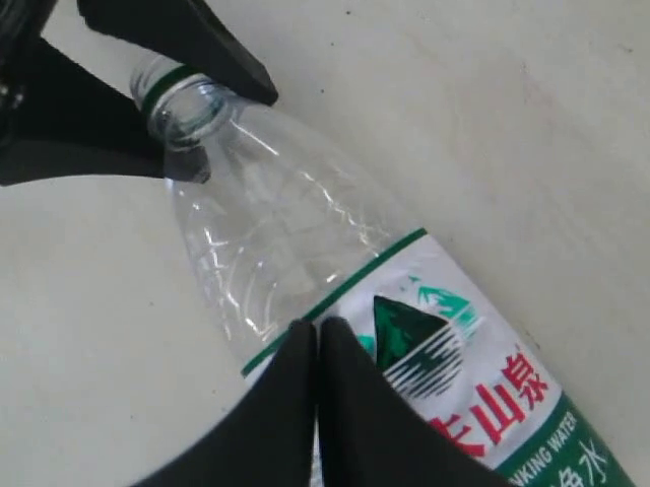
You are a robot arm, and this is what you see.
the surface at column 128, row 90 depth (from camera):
8.3 in
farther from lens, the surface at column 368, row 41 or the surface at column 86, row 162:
the surface at column 368, row 41
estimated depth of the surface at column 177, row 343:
7.9 in
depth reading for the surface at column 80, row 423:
8.6 in
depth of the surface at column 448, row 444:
2.7 in
